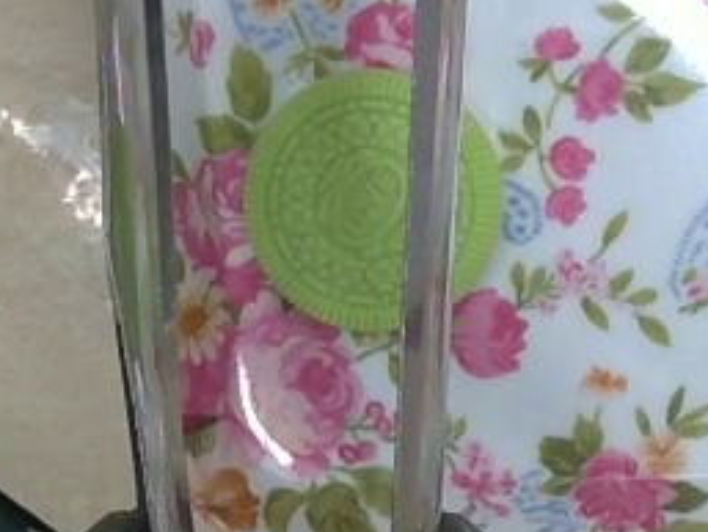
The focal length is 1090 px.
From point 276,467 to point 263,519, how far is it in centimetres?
1.2

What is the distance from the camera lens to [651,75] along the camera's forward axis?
0.18m

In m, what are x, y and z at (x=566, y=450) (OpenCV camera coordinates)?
(0.038, 0.033, 0.195)

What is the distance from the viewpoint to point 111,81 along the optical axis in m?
0.20

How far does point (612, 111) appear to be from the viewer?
18.5 centimetres

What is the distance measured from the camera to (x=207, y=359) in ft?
0.65

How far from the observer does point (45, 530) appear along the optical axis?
215mm

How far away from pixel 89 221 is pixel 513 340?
0.08 metres

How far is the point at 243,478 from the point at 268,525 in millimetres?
11

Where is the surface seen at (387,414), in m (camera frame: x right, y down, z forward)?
(0.006, 0.028, 0.198)

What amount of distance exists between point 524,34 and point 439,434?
70 millimetres

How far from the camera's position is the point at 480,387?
195 millimetres

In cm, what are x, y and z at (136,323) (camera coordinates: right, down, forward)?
(-4.1, 1.1, 20.4)

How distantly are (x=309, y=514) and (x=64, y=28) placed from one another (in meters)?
0.10

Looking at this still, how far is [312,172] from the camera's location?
187 mm

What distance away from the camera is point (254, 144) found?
0.19 m

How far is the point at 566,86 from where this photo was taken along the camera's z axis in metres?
0.19
